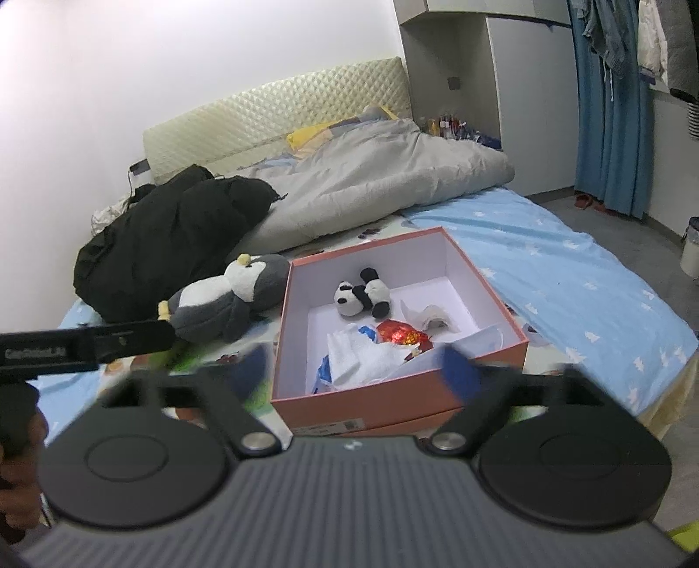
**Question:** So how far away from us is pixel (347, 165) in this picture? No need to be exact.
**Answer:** 1130 millimetres

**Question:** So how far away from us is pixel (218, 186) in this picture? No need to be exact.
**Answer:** 787 millimetres

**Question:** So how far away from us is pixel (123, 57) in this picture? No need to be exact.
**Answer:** 1464 millimetres

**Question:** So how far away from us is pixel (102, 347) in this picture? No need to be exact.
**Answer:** 130 millimetres

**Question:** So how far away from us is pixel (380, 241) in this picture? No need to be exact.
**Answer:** 623 millimetres

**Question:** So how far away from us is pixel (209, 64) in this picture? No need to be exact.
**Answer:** 1678 millimetres

